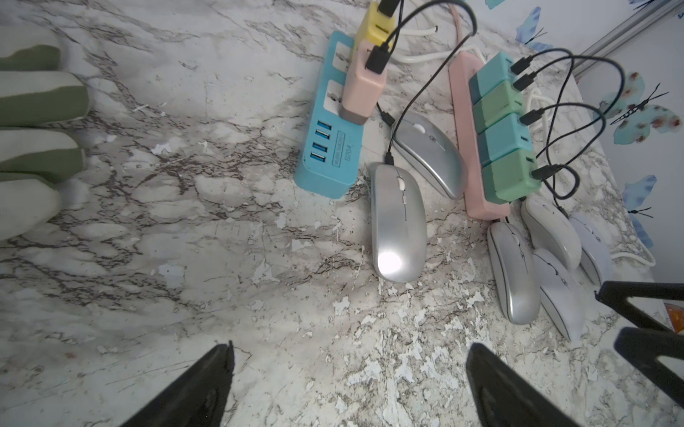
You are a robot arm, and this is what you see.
What's the distance from my viewpoint to the surface at <440, 84>? In millimetres, please.
About 344 millimetres.

From this vantage point, how far off is the surface at <246, 285>? In millimetres, please.
Close to 181 millimetres.

The surface at <121, 305> is how far from the camera? In millimetres, please.
It's roughly 150 millimetres from the lens.

How far away does the surface at <264, 293> sit from the point where this was shot? In millimetres, please.
It's about 184 millimetres away.

depth of the surface at <500, 165>
In millimetres, please.
Close to 262 millimetres.

ok so the surface at <109, 212> and the surface at <166, 116>, which one is further away from the camera in this shot
Farther: the surface at <166, 116>

how far is the surface at <109, 212> from the surface at <264, 293> in real life
In millimetres, please.
They're about 115 millimetres apart.

